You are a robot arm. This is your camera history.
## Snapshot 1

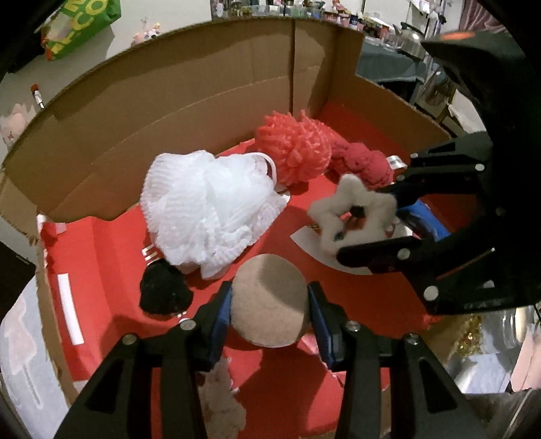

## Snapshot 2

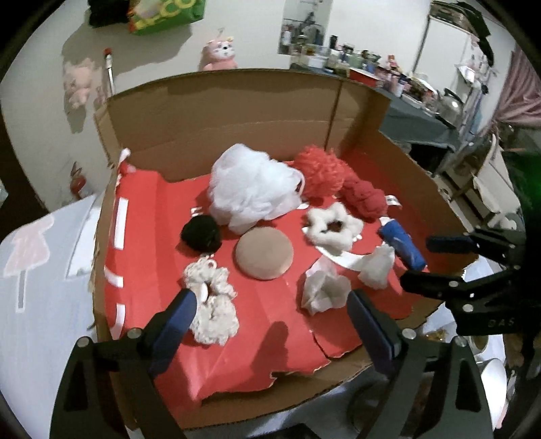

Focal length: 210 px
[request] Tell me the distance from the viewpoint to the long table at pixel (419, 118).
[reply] ~70.9 centimeters
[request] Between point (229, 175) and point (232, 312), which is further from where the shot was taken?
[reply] point (229, 175)
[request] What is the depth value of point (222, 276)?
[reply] ~16.2 centimeters
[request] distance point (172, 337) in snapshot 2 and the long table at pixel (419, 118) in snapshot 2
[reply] ~118.0 centimeters
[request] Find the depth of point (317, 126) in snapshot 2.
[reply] ~26.0 centimeters
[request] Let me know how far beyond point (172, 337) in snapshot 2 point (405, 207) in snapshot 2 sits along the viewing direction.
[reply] ~17.0 centimeters
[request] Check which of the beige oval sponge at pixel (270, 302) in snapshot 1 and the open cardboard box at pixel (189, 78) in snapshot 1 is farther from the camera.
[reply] the open cardboard box
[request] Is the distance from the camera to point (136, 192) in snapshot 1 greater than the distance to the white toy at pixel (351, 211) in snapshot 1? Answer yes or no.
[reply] yes
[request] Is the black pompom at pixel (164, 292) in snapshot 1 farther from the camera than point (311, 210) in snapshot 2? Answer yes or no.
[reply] no
